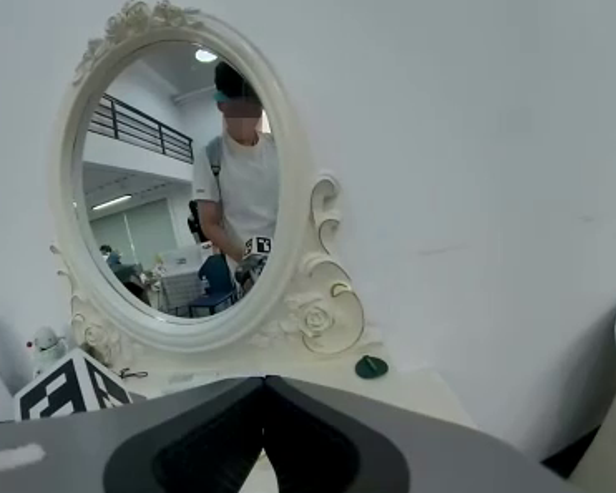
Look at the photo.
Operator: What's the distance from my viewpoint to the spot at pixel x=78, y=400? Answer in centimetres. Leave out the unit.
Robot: 8.8
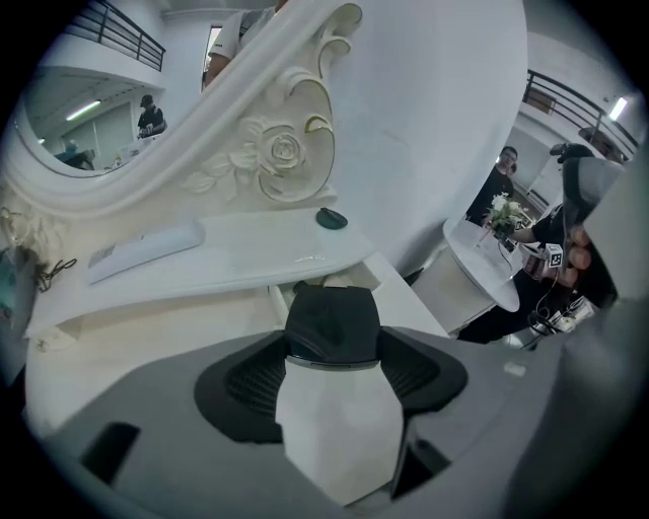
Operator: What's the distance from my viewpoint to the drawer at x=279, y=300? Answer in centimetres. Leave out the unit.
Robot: 16.2
